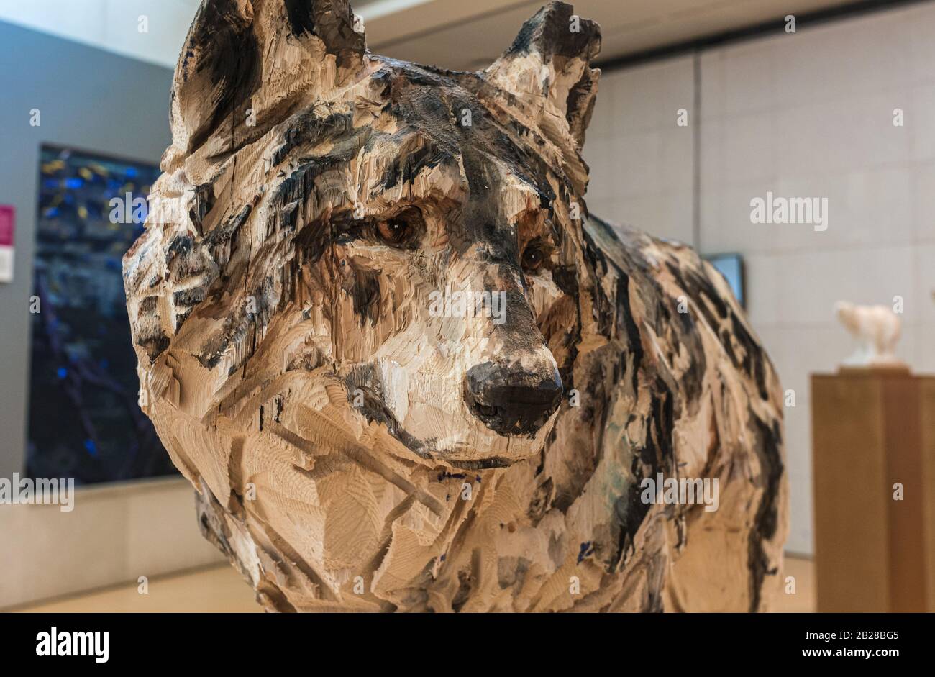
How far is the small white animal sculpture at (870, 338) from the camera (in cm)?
316.8
